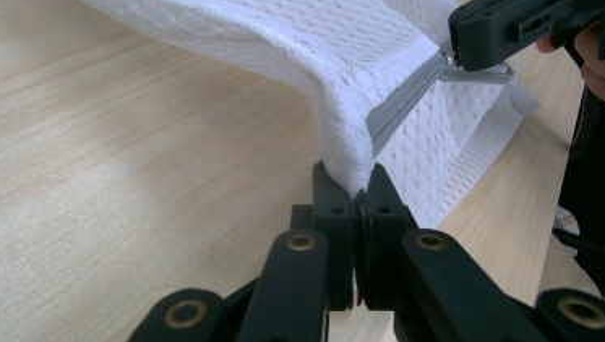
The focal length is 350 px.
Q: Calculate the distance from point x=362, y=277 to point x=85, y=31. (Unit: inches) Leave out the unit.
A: 5.0
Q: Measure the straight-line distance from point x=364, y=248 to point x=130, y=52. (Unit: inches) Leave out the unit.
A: 4.5
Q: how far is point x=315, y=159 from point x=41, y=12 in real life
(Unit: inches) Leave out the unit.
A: 4.5
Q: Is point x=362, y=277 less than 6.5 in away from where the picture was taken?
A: yes
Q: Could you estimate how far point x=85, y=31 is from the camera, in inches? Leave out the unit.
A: 5.0
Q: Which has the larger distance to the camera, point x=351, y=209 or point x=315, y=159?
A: point x=315, y=159
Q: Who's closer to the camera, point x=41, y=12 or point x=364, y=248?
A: point x=364, y=248
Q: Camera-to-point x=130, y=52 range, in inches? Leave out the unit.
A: 5.2
